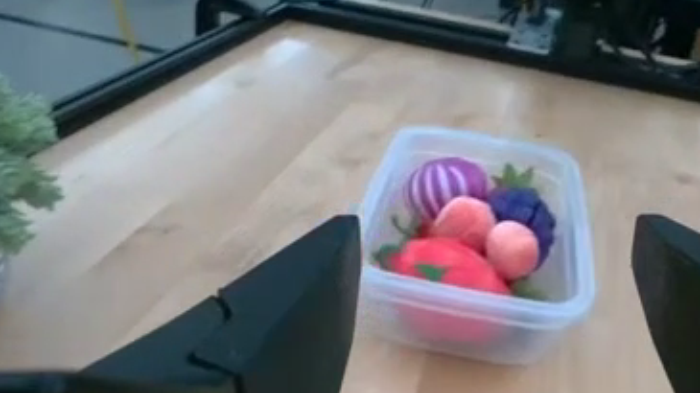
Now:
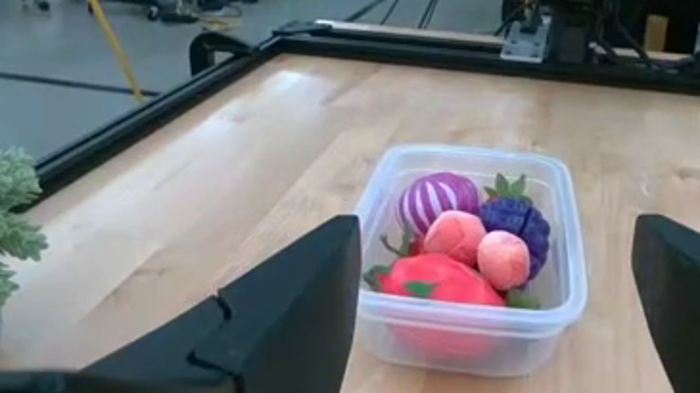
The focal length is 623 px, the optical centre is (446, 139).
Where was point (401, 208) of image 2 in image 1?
[411, 189]
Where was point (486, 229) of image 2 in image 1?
[496, 217]
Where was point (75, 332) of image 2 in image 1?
[79, 285]
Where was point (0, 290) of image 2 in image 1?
[18, 238]
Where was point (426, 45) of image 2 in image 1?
[434, 26]
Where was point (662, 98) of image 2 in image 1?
[663, 102]
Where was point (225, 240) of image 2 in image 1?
[229, 205]
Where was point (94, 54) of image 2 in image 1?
[84, 1]
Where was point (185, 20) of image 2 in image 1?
out of view
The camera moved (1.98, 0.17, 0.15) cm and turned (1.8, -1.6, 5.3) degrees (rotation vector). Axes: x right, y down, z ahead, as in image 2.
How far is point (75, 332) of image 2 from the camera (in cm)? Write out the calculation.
Match in image 1: (79, 285)
Lens distortion: small
Corrected for the turn = (79, 285) rotated by (-1.8, 1.6, -5.3) degrees = (115, 336)
Shift in x = 115 - 75 = 40 px
Pixels from centre = 115 - 446 = -331 px
Depth = (focal length * move right - pixels from centre * move ahead) / shift = (623 * 1.98 - (-331) * 0.15) / 40 = (1233.54 - (-49.65)) / 40 = 1283.19 / 40 = 32.1 cm
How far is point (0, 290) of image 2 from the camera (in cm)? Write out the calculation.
Match in image 1: (18, 238)
Lens distortion: small
Corrected for the turn = (18, 238) rotated by (-1.8, 1.6, -5.3) degrees = (52, 294)
Shift in x = 52 - 0 = 52 px
Pixels from centre = 52 - 446 = -394 px
Depth = (focal length * move right - pixels from centre * move ahead) / shift = (623 * 1.98 - (-394) * 0.15) / 52 = (1233.54 - (-59.1)) / 52 = 1292.64 / 52 = 24.9 cm
